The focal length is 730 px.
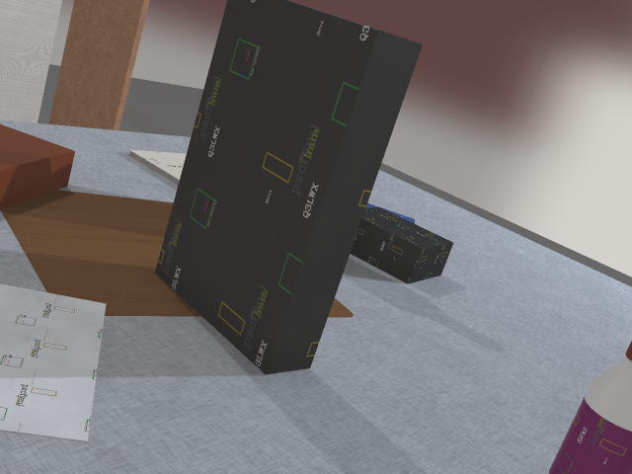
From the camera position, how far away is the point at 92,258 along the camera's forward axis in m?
0.762

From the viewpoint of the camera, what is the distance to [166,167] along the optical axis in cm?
115.1

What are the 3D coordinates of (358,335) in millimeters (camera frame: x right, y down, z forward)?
(47, 106, 790)

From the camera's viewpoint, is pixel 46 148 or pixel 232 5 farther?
pixel 46 148

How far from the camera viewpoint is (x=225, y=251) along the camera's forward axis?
687 millimetres

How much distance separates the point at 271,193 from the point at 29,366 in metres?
0.241

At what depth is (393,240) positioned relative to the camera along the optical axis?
1.016 meters

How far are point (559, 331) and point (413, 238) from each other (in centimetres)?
24.2

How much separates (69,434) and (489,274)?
839 mm

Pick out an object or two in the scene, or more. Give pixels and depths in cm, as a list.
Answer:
- box (400, 247): 101.0 cm

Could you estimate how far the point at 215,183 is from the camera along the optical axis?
2.298ft

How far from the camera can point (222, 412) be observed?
56.7 cm

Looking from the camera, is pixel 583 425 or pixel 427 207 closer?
pixel 583 425

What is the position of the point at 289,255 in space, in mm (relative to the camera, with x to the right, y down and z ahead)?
(-22, 16, 622)

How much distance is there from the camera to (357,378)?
692 mm

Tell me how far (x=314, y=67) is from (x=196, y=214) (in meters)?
0.204

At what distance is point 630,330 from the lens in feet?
3.733
